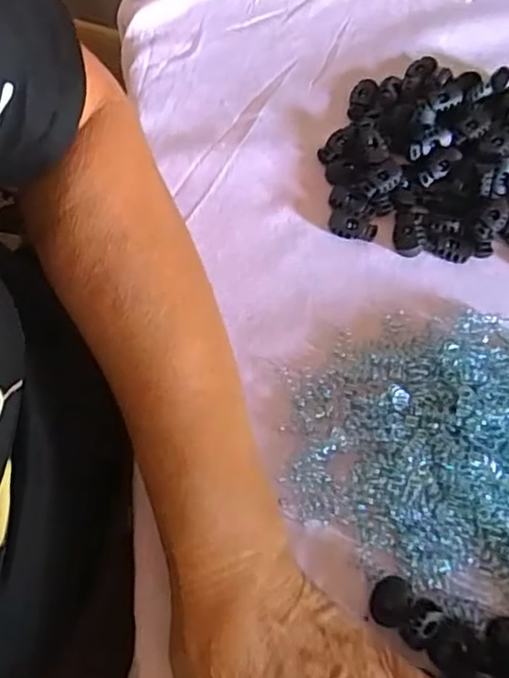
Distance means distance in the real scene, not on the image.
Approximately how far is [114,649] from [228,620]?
0.158 metres

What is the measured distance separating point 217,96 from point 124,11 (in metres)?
0.105

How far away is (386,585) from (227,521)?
9.7cm

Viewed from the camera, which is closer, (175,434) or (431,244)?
(175,434)

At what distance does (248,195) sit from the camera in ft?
1.277

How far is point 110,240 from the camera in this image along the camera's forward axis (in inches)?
10.68

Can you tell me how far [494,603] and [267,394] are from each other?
0.146 m

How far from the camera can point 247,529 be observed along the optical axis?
0.879ft

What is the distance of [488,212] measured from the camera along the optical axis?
0.380m

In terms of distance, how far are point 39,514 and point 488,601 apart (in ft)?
0.723

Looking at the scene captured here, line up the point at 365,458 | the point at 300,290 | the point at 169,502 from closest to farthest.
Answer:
the point at 169,502 < the point at 365,458 < the point at 300,290

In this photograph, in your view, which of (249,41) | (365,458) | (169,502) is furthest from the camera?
(249,41)

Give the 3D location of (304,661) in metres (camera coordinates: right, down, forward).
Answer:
(0.019, 0.130, 0.264)

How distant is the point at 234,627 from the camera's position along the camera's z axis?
0.258 m

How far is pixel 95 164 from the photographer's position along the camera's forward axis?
0.883ft

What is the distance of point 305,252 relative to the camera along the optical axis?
38.1cm

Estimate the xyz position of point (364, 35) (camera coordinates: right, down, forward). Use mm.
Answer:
(74, -210, 442)

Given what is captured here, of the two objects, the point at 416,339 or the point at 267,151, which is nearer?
the point at 416,339

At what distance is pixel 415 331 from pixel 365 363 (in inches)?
1.46

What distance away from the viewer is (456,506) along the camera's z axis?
326 millimetres

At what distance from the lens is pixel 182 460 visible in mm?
269

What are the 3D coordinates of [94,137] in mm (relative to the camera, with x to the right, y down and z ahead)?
(-71, -90, 273)

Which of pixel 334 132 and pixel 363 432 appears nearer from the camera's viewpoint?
pixel 363 432
